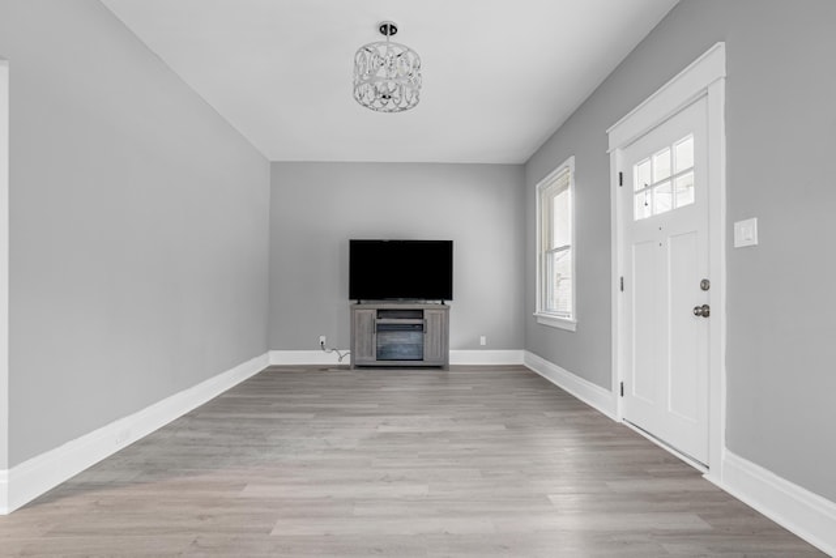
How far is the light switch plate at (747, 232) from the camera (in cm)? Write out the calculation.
Opposite edges: (745, 219), (745, 247)
Actual size ~ 12.3 cm
Apparent size = 247 - 219 = 28 px
Focal length ~ 440 px
Depth = focal length * actual size / apparent size = 440 * 12.3 / 28 = 193.3 cm
